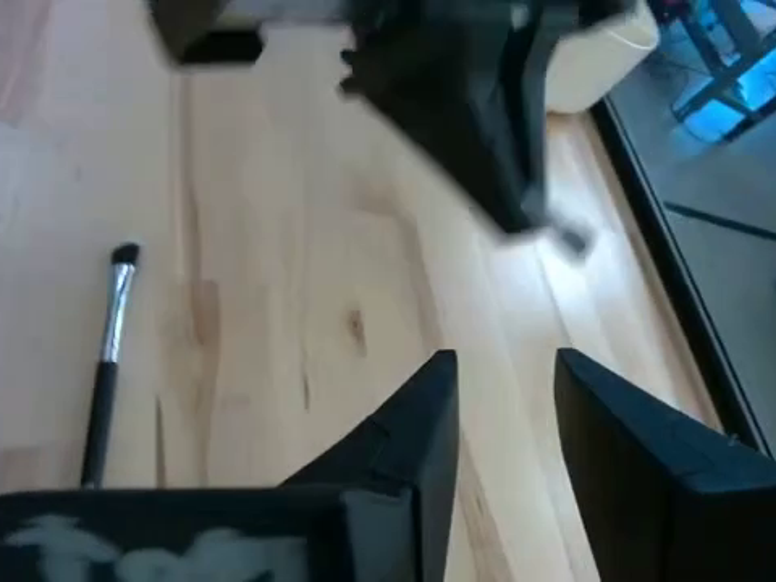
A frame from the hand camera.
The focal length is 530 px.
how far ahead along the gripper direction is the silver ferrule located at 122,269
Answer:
96 mm.
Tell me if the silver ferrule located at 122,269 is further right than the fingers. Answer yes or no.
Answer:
No.
